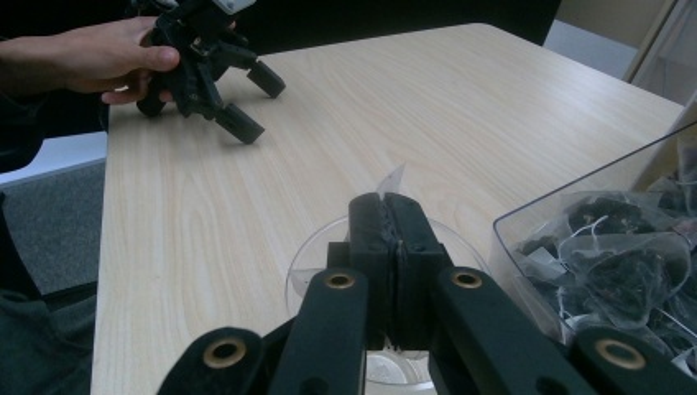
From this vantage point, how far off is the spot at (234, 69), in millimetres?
about 458 mm

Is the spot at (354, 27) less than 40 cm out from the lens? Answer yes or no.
no

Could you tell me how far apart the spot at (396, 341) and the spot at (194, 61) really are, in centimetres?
about 31.2 cm

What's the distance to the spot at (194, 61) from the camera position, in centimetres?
about 31.2 cm

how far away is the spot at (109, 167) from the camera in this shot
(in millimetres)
about 311 mm

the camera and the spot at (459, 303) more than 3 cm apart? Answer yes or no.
yes

